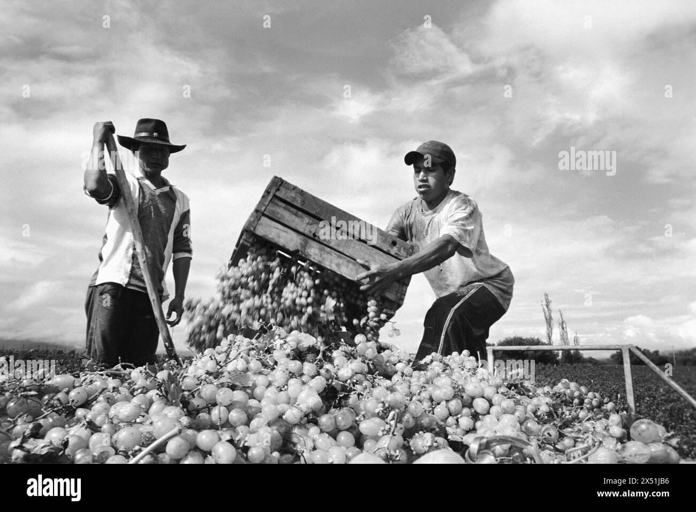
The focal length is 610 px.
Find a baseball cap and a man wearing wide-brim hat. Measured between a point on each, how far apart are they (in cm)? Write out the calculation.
Baseball cap: at (433, 153), depth: about 303.8 cm
Man wearing wide-brim hat: at (119, 254), depth: about 293.0 cm
Difference in the image plane: about 161.2 cm
Depth difference = 303.8 - 293.0 = 10.8 cm
Distance = sqrt(difference in the image plane^2 + depth difference^2) = sqrt(161.2^2 + 10.8^2) = 161.6 cm
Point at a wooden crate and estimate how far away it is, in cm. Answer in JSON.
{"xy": [306, 240], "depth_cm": 268.9}
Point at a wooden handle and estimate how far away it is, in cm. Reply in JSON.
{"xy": [140, 247], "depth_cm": 254.5}
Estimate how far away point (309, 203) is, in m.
2.73
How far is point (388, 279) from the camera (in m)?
2.71
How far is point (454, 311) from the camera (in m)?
2.96
